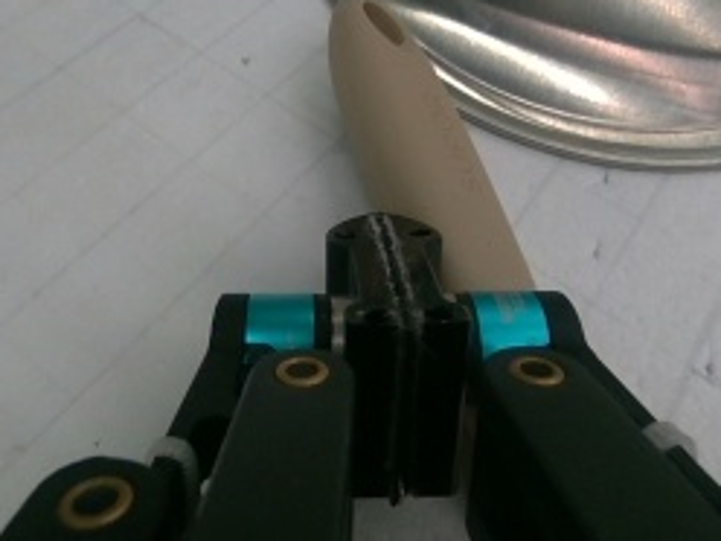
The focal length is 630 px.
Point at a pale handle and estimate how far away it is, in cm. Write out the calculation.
Pixel: (420, 164)
Edge pixels: (364, 178), (466, 130)
Span in pixels = sqrt((466 - 364)^2 + (178 - 130)^2) = 113 px
Real span: about 1.8 cm
Distance = focal length * real span / span in pixels = 630 * 1.8 / 113 = 10.0 cm
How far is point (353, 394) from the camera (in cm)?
6.3
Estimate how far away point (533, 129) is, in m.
0.135
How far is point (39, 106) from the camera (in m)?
0.132
